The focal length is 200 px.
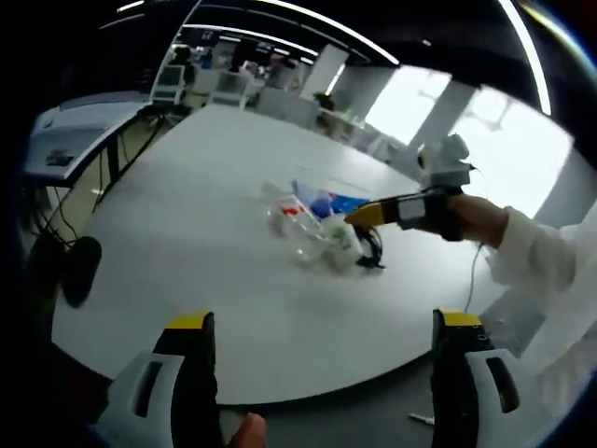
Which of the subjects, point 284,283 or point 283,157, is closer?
point 284,283

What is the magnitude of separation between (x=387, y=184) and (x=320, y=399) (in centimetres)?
97.1

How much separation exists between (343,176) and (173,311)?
26.67 inches

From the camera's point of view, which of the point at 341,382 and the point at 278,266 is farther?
the point at 278,266

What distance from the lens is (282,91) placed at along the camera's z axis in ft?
3.76

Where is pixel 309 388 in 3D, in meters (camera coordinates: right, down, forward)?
(-0.011, 0.190, 0.181)

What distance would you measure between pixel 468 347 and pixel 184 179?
1.550 ft

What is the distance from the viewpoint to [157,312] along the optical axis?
16.0 cm

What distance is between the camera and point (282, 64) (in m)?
1.89

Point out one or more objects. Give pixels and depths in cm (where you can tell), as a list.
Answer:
- grey side desk (65, 140)
- round white table (187, 233): 25.9 cm

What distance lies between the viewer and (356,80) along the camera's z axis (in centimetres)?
462.5

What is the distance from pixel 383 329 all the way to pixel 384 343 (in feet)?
0.09

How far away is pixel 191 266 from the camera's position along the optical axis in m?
0.23

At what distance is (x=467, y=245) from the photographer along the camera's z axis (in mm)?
1020

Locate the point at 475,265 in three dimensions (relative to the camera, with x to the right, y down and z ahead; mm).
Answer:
(858, 194, 822)

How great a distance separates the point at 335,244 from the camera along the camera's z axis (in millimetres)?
338

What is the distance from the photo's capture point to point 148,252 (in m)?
0.20

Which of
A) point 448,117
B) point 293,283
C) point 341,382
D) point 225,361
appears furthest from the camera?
point 448,117
